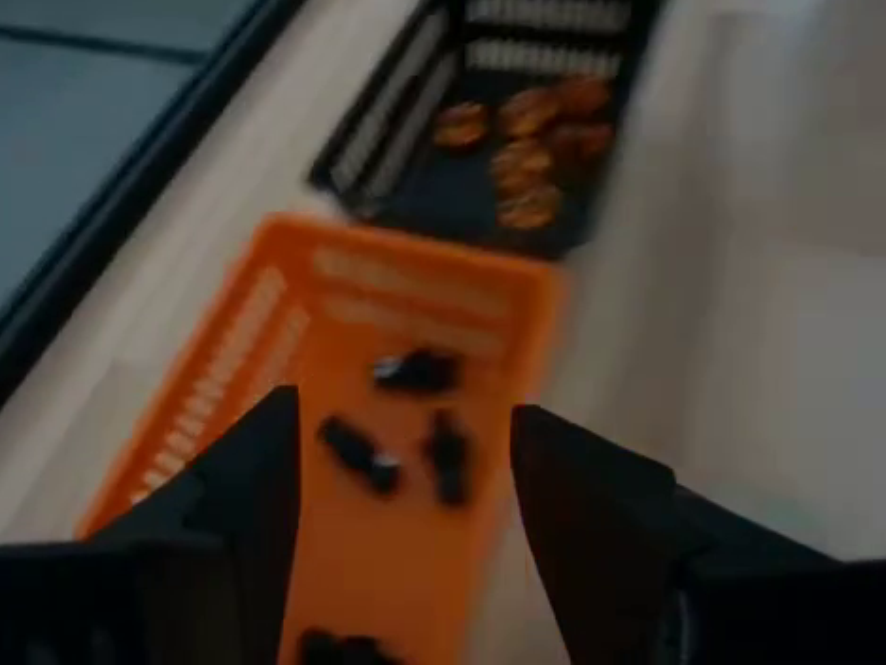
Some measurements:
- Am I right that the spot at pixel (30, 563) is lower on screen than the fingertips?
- Yes.
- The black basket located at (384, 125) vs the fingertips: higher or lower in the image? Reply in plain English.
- In the image, the black basket located at (384, 125) appears higher than the fingertips.
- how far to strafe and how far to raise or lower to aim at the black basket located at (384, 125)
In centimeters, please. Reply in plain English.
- The move is 0.8 cm to the left and 4.8 cm up.
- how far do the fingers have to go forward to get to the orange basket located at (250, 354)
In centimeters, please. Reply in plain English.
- Roughly 12.0 cm.
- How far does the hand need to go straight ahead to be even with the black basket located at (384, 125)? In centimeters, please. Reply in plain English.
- 20.1 cm.
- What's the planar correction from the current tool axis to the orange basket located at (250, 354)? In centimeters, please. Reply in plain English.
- To line the gripper up with the orange basket located at (250, 354) in its own frame, it should move 6.0 cm to the left and 3.3 cm down.
